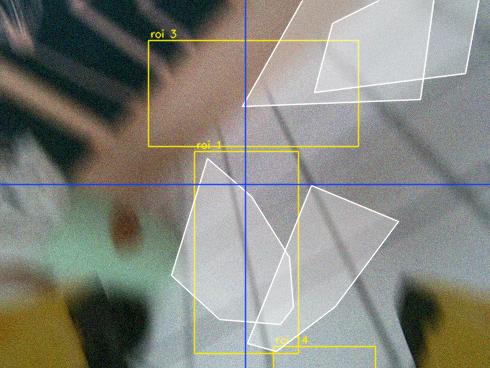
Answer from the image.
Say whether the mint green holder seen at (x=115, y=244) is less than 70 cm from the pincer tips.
yes

